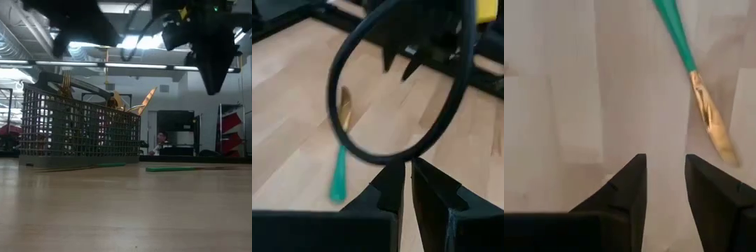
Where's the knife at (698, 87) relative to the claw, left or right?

Right.

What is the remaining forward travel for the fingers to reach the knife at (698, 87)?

139 millimetres.

